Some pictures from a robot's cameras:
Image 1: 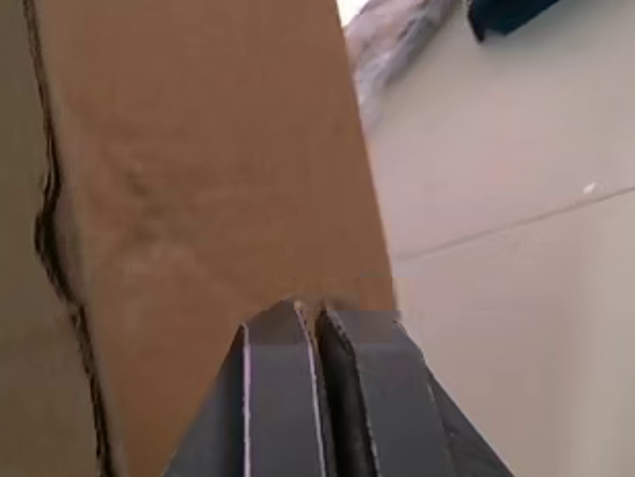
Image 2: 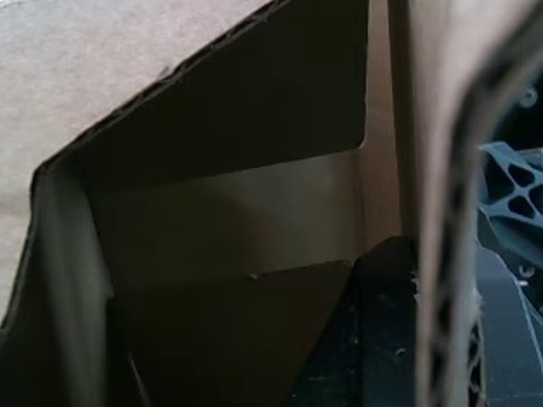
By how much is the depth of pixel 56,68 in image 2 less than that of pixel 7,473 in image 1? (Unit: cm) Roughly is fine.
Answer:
6 cm
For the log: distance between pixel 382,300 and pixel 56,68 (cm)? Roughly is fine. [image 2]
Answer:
4 cm
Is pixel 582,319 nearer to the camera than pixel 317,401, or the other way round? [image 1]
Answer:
pixel 317,401
